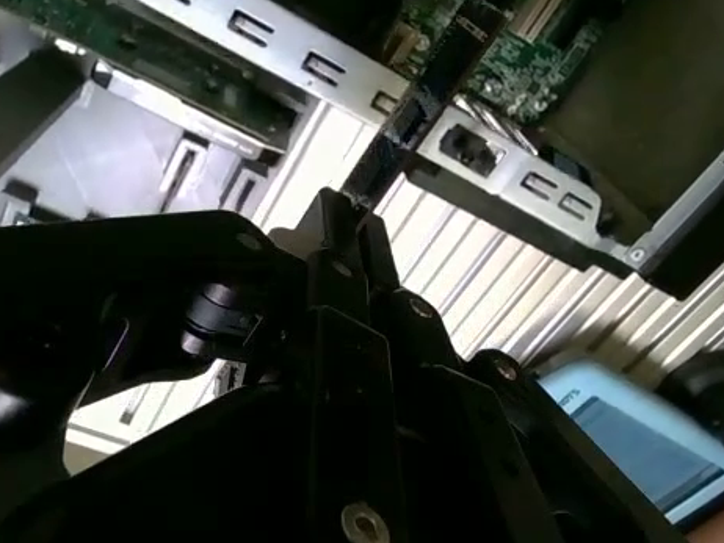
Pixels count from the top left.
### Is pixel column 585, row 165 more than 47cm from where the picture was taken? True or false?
false

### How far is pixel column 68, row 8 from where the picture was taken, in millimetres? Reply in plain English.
The range from the camera to pixel column 68, row 8 is 255mm.

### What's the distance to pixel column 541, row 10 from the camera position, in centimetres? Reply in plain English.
Pixel column 541, row 10 is at a depth of 31.3cm.

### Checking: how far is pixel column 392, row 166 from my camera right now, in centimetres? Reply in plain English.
The camera is separated from pixel column 392, row 166 by 14.7cm.

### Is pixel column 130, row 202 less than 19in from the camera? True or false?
true

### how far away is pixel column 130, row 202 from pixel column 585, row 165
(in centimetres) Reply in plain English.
Between pixel column 585, row 165 and pixel column 130, row 202, the distance is 25.0cm.

